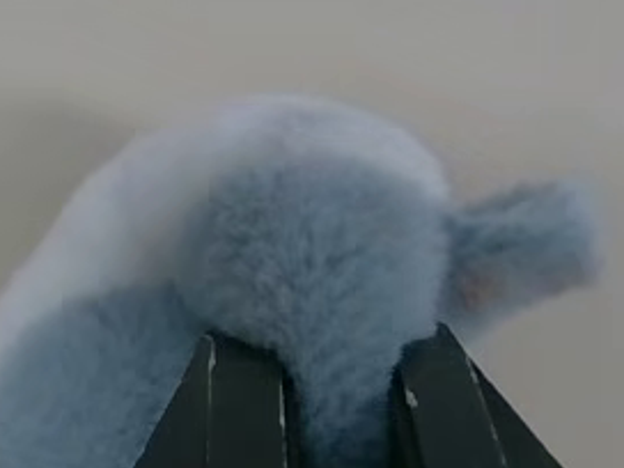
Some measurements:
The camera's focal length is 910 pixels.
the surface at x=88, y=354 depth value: 90 mm.
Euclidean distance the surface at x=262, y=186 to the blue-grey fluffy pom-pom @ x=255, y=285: 9 mm.
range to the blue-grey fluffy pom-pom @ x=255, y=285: 79 mm.
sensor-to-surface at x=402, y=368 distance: 76 mm.
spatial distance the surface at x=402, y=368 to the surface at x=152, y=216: 29 mm.
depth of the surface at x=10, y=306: 102 mm.
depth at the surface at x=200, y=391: 72 mm.
